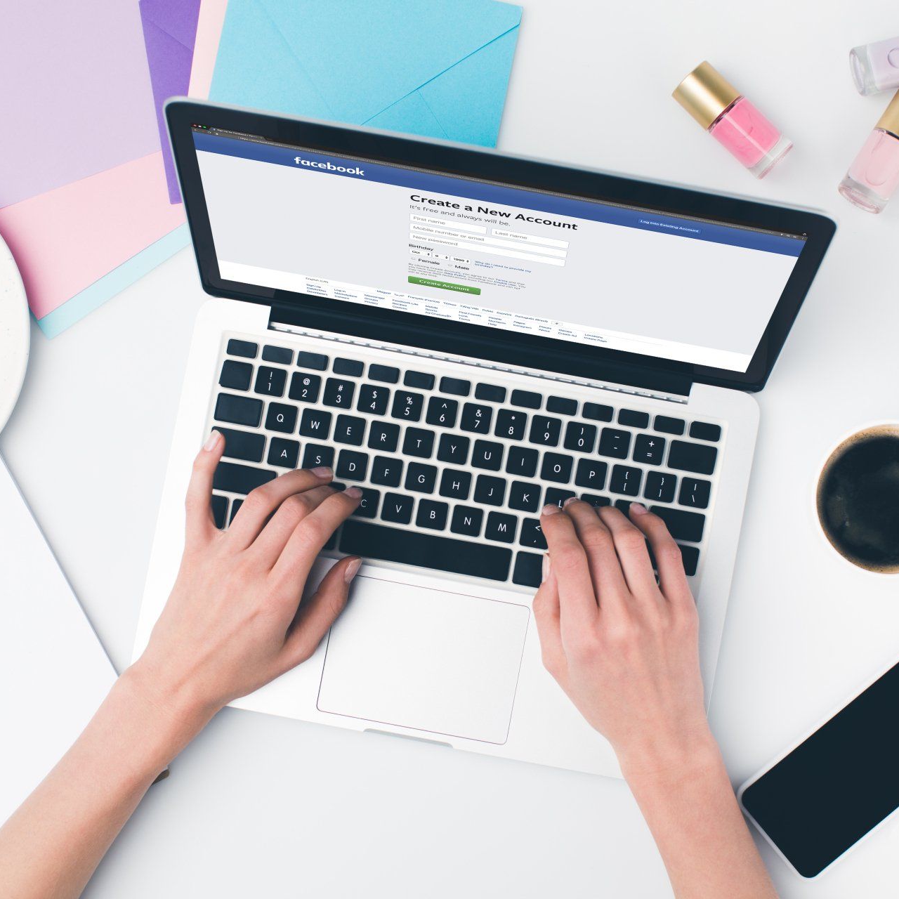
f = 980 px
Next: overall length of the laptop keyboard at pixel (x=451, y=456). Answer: 27.0 cm
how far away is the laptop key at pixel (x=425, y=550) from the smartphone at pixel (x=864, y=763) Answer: 26.4 cm
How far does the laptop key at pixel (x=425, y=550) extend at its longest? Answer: 9.2 cm
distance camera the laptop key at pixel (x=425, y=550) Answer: 52.1 cm
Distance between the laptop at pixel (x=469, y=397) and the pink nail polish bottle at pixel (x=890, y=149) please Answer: 26.6 cm
